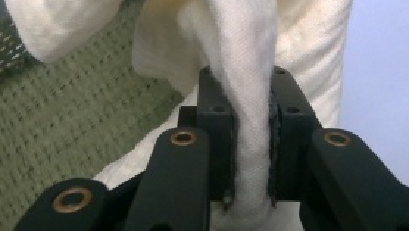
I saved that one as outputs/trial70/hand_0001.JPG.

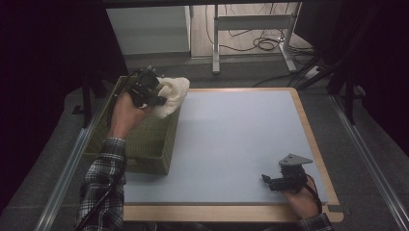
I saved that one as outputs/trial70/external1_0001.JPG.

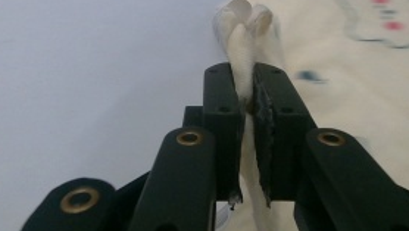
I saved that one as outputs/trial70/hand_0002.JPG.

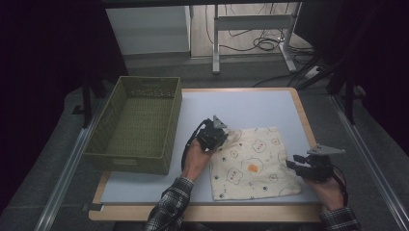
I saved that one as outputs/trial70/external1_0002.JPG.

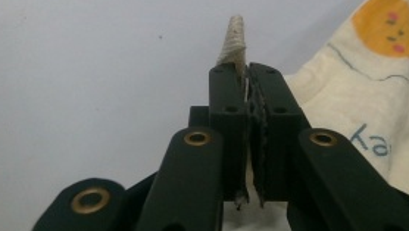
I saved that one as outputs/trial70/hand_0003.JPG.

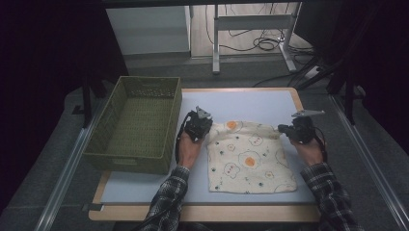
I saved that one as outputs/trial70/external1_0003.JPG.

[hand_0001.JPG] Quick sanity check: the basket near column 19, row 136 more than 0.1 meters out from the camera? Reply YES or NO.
YES
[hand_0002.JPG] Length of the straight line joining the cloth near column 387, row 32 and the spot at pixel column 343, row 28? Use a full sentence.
The 3D distance between the cloth near column 387, row 32 and the spot at pixel column 343, row 28 comes to 0.027 meters.
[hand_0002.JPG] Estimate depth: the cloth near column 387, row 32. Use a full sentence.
Looking through the camera, the cloth near column 387, row 32 is about 0.190 meters away.
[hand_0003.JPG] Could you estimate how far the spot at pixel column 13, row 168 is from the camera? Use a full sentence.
Along the camera's viewing axis, the spot at pixel column 13, row 168 is 0.165 meters out.
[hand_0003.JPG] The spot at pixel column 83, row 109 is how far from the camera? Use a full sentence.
The camera is separated from the spot at pixel column 83, row 109 by 0.180 meters.
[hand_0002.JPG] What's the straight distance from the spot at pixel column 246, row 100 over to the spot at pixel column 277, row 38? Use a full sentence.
The distance separating the spot at pixel column 246, row 100 and the spot at pixel column 277, row 38 is roughly 0.101 meters.
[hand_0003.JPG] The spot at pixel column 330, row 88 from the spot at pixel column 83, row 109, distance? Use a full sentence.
The straight-line distance between the spot at pixel column 330, row 88 and the spot at pixel column 83, row 109 is 0.133 meters.
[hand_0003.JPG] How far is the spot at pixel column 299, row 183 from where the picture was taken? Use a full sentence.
By my estimate, the spot at pixel column 299, row 183 is 0.078 meters from the camera.
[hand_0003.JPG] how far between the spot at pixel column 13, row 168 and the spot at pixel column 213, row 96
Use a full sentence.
A straight line from the spot at pixel column 13, row 168 to the spot at pixel column 213, row 96 would be 0.126 meters long.
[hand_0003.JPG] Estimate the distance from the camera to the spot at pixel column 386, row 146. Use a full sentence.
Seen from the camera, the spot at pixel column 386, row 146 lies at a depth of 0.132 meters.
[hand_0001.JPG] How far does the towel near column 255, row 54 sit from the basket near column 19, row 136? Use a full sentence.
A straight line from the basket near column 19, row 136 to the towel near column 255, row 54 would be 0.329 meters long.
